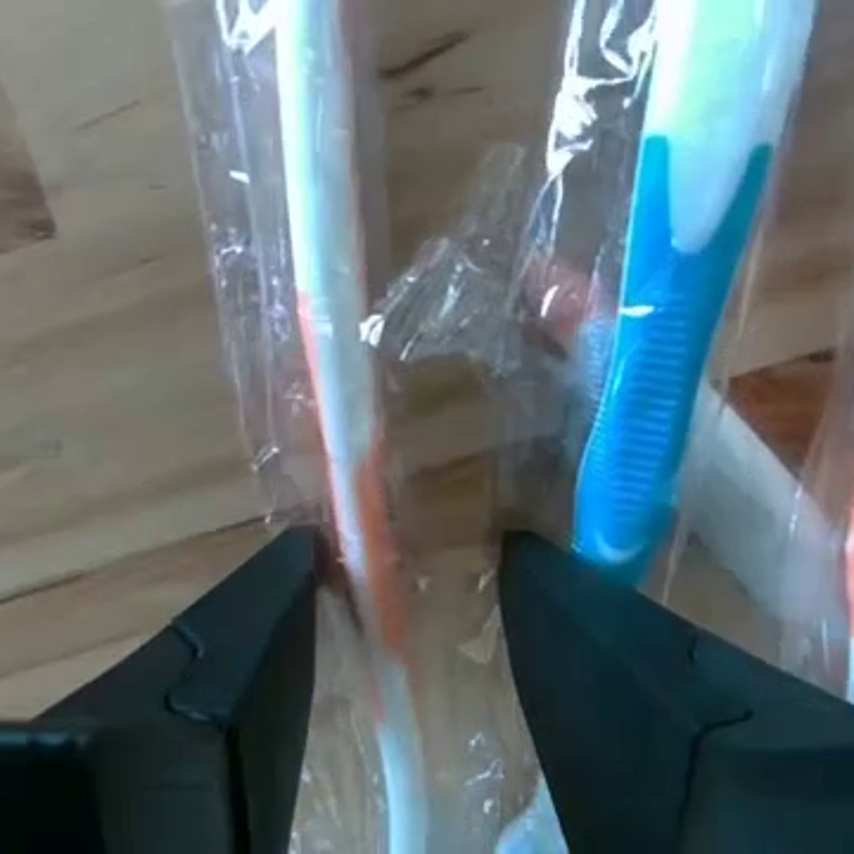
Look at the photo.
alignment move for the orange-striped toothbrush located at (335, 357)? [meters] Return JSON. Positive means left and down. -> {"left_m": 0.010, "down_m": -0.031}
